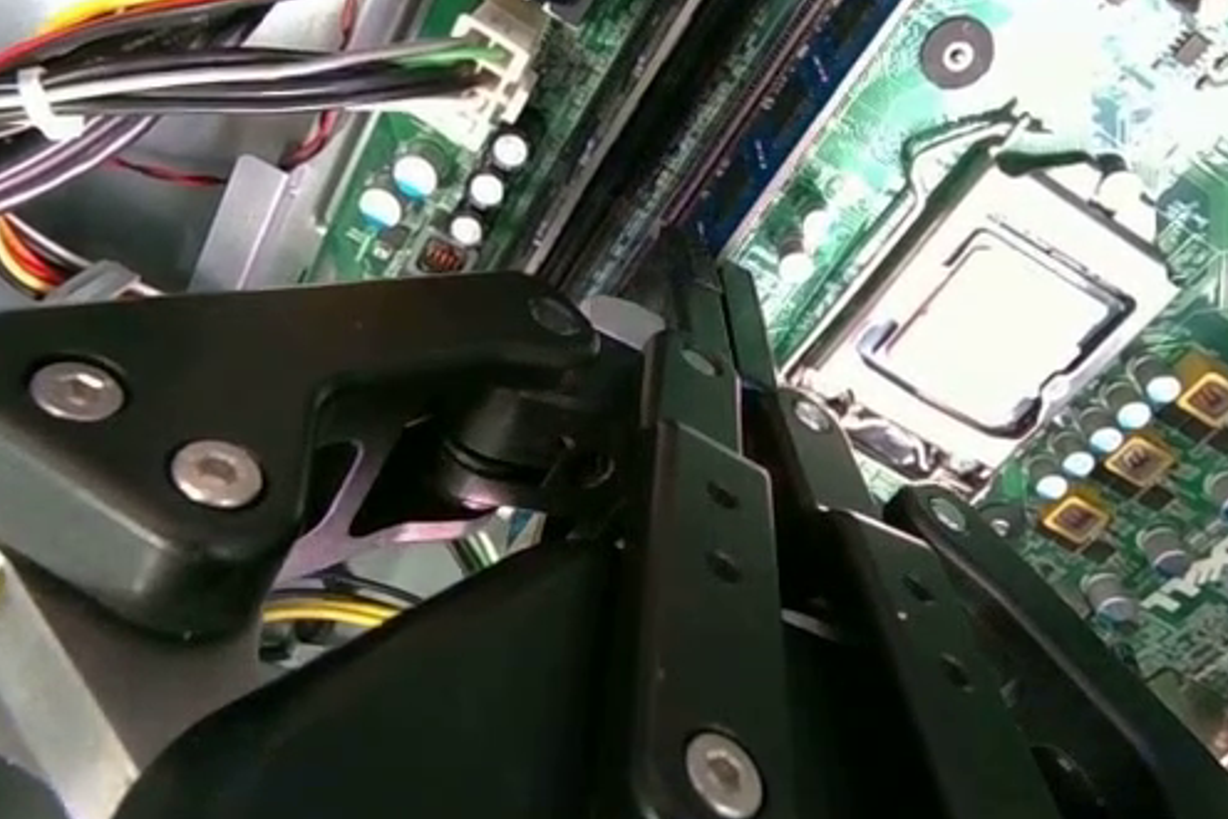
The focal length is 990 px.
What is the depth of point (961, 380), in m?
0.19
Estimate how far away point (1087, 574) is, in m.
0.22
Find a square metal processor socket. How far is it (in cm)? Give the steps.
Pixel: (1008, 294)
Opposite edges: (891, 424), (1089, 202)
Apparent size = sqrt((1089 - 891)^2 + (424 - 202)^2) = 297 px
Actual size: about 5.6 cm
Distance = focal length * actual size / apparent size = 990 * 5.6 / 297 = 18.7 cm
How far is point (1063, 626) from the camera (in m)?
0.11
